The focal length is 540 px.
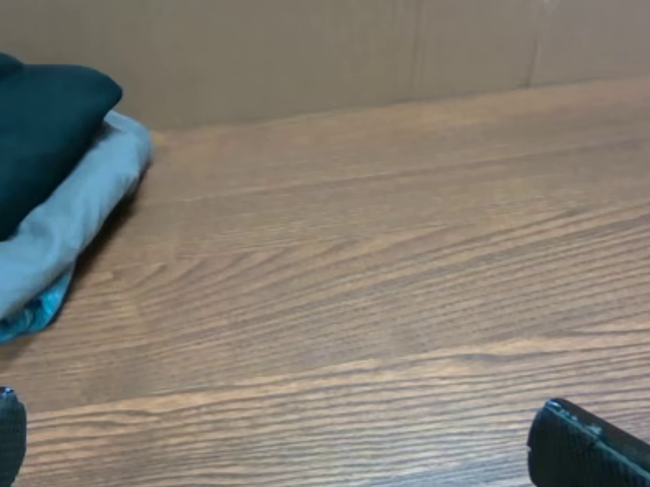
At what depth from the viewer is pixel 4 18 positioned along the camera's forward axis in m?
0.491

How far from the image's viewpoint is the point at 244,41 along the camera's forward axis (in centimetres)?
55.4

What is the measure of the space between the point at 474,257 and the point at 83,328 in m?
0.276

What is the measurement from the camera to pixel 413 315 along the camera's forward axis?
0.349m

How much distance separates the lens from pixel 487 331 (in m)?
0.337

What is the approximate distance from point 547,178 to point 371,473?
0.327 m

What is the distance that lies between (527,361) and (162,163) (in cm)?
37.9

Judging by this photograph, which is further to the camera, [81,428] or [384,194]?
[384,194]

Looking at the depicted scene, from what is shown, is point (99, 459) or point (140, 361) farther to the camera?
point (140, 361)

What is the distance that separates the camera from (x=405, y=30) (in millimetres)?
583

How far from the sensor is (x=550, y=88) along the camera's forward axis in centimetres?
65.0

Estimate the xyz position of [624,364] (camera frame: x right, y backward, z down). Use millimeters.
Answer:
(168, -315, 68)

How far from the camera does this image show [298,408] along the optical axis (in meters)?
0.293

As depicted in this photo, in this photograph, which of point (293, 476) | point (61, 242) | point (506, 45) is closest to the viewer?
point (293, 476)

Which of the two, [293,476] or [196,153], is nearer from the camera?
[293,476]

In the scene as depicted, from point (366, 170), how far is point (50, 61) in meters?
0.344

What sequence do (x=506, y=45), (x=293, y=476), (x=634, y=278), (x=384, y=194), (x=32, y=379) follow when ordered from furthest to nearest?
(x=506, y=45), (x=384, y=194), (x=634, y=278), (x=32, y=379), (x=293, y=476)

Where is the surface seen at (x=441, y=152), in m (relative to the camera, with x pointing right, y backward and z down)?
(0.112, -0.528, -0.089)

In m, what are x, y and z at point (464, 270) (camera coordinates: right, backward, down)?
(0.097, -0.384, 0.019)

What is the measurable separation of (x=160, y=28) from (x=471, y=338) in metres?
0.424

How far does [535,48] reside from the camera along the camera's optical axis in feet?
2.067

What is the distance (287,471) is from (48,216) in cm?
23.5

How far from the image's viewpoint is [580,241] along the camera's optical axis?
0.409 metres
